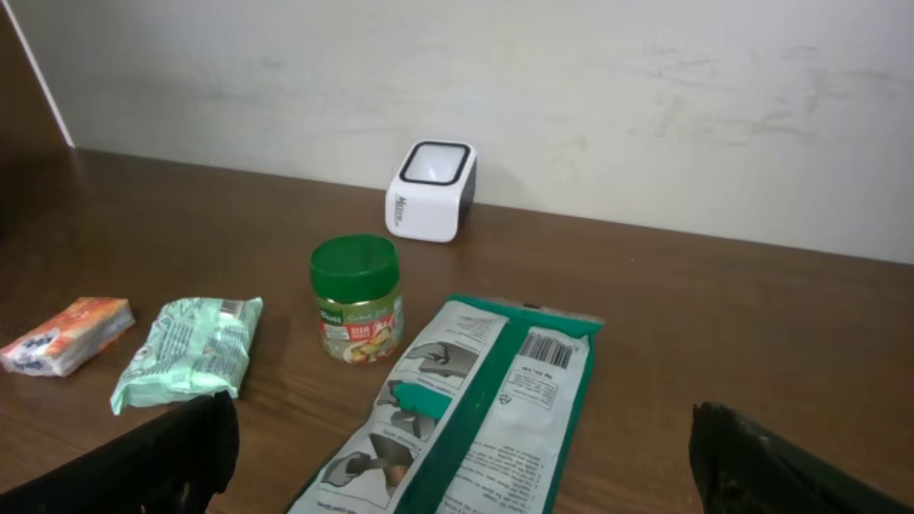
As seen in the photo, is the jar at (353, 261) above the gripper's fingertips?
yes
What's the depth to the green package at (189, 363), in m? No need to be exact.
0.32 metres
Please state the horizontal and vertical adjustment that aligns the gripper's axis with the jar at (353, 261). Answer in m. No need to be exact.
left: 0.07 metres and down: 0.07 metres
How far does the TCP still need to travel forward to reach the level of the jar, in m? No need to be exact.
0.23 metres
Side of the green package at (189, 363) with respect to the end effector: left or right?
left
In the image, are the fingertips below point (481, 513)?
no
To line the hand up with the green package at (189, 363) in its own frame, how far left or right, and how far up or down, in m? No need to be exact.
left: 0.18 metres and down: 0.13 metres
